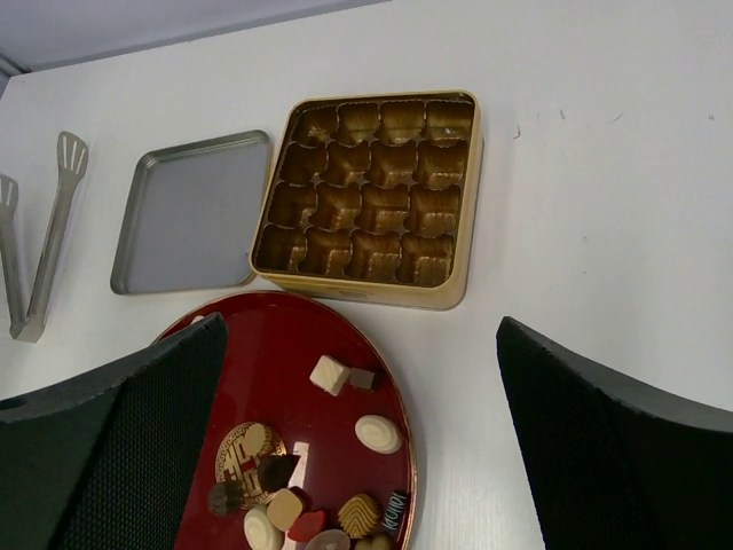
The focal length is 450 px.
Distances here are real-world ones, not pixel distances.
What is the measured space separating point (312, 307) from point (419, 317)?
9.5 centimetres

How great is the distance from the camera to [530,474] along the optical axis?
0.395 ft

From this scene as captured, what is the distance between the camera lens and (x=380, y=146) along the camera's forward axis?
39.9 centimetres

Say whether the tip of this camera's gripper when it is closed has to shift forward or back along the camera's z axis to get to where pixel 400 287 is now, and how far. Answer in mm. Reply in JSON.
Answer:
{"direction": "forward", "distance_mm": 189}

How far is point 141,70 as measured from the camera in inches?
25.07

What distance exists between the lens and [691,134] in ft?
1.200

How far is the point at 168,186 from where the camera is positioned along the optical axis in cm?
53.5

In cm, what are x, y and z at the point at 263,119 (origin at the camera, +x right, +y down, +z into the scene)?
(-12.2, -18.1, 52.3)

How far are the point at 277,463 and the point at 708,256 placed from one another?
1.217 feet

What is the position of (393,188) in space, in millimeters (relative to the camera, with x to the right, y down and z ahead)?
(21, -73, 383)

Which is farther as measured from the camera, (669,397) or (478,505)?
(478,505)

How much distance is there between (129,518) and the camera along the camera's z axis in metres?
0.091

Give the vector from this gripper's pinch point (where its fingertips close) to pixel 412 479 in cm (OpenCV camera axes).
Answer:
(3.5, 13.1, 17.4)

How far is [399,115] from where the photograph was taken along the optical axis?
416 millimetres

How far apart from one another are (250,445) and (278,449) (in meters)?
0.024

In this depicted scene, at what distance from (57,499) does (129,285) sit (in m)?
0.485

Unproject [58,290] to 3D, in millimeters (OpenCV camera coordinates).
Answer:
(-373, 19, 535)

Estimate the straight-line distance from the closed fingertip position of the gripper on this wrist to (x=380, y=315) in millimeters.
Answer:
248

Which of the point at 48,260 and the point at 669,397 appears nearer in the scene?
the point at 669,397

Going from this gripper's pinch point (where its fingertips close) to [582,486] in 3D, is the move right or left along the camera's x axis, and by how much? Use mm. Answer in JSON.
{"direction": "right", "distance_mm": 47}

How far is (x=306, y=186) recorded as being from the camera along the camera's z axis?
413mm

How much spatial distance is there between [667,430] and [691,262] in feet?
1.100

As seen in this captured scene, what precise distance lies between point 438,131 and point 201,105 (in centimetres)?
32.8

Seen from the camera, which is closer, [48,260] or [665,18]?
[665,18]

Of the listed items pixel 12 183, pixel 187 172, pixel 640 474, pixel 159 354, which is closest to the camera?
pixel 640 474

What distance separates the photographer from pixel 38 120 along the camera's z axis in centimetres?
67.4

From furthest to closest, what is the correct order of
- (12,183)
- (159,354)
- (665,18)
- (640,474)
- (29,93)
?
1. (29,93)
2. (12,183)
3. (665,18)
4. (159,354)
5. (640,474)
